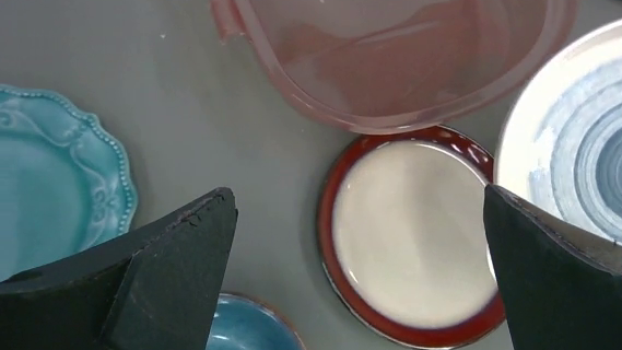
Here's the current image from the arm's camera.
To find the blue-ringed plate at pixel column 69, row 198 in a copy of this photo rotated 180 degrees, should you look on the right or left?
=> right
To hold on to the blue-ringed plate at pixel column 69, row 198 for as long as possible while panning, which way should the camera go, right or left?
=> left
